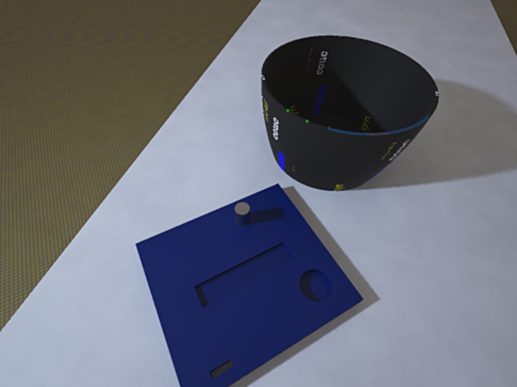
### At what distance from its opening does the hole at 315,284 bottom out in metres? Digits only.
0.007

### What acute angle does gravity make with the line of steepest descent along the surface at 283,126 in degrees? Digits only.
5

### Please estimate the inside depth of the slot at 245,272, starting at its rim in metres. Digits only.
0.004

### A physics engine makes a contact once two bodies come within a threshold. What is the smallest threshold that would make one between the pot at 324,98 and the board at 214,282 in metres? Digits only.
0.020

